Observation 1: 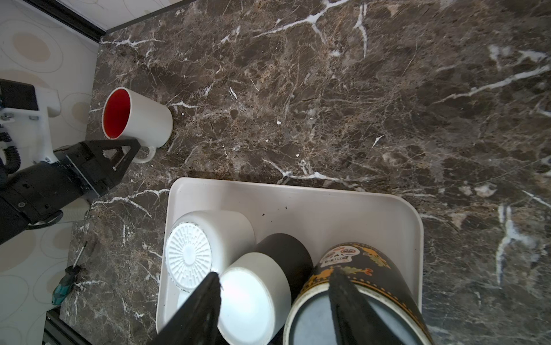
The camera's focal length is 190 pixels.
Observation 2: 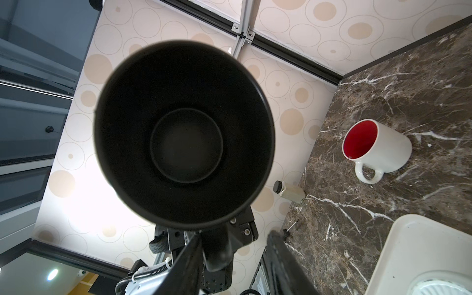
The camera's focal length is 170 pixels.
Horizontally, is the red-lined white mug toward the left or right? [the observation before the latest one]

Left

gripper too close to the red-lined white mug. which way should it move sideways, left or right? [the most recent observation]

Left

